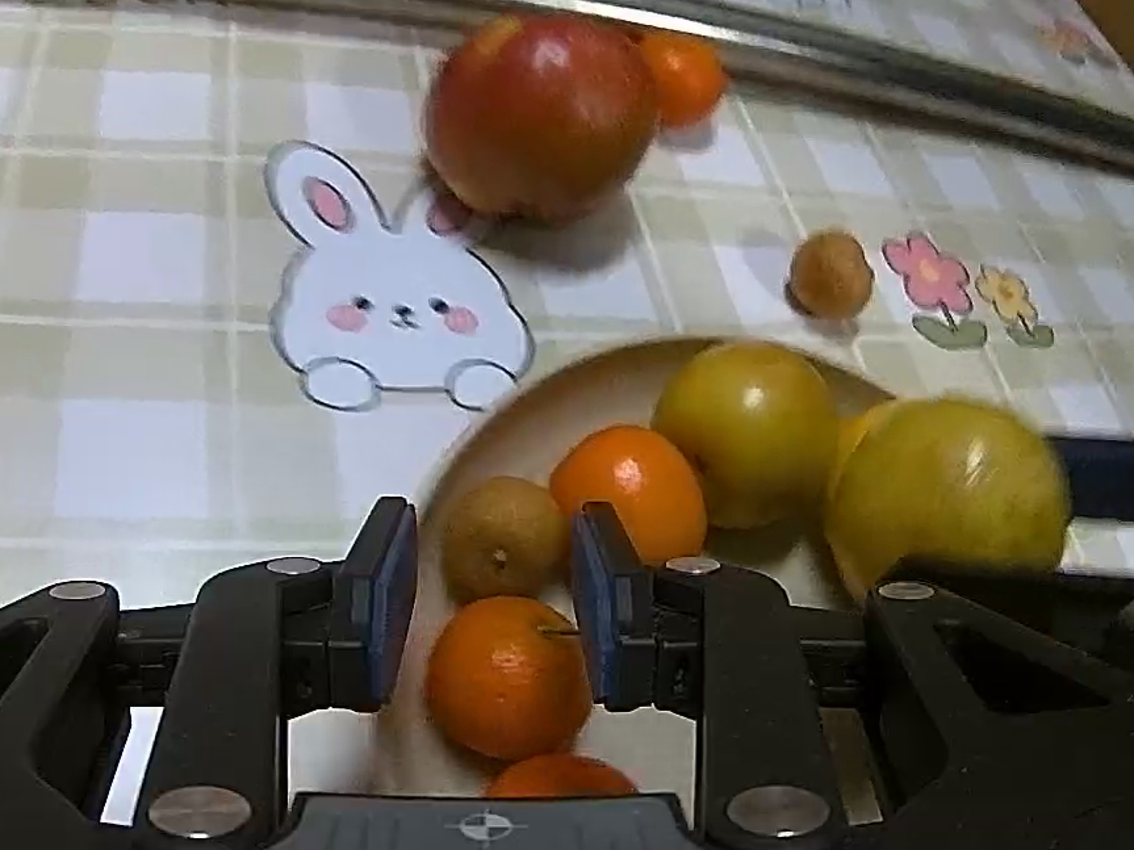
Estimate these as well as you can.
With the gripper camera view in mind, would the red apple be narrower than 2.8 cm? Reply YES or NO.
NO
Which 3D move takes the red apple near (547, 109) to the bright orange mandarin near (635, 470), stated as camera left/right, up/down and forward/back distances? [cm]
right 1.6 cm, down 8.9 cm, back 5.6 cm
